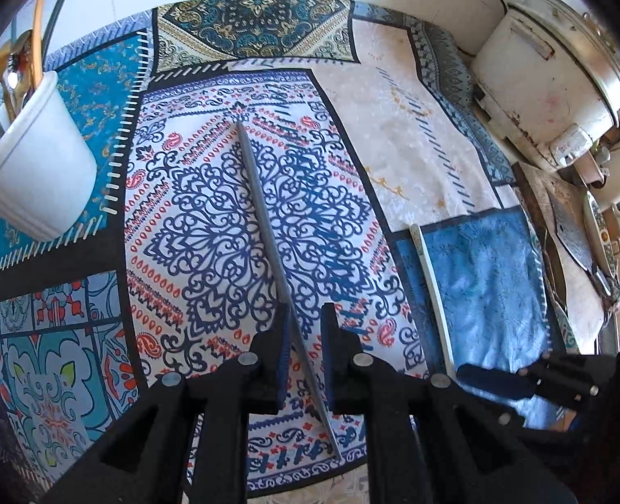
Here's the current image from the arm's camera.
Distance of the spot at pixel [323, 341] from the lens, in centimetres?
~9.4 cm
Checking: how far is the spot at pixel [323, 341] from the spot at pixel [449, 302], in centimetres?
~11.4 cm
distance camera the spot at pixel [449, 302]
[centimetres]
~15.7 cm
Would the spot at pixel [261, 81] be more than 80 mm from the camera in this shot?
yes
